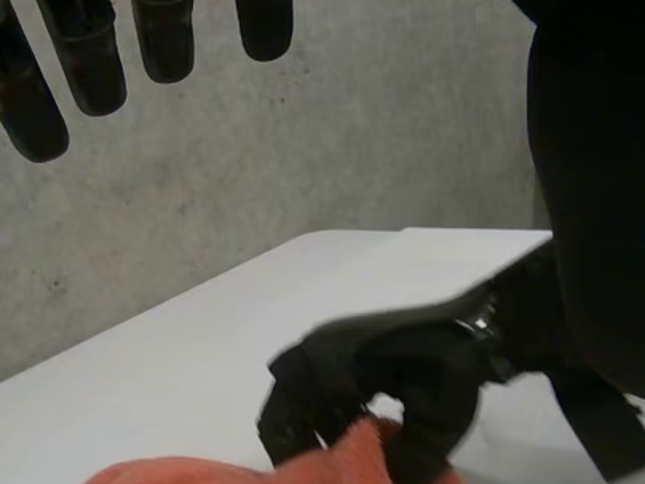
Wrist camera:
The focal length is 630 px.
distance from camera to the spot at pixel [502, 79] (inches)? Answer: About 59.7 in
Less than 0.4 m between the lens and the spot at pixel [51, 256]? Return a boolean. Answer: False
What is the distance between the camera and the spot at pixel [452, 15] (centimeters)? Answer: About 133.1 cm
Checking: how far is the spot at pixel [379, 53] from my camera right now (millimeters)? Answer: About 1152 mm
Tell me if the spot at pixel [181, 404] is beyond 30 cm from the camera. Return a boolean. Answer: True
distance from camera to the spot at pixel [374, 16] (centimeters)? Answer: About 113.8 cm
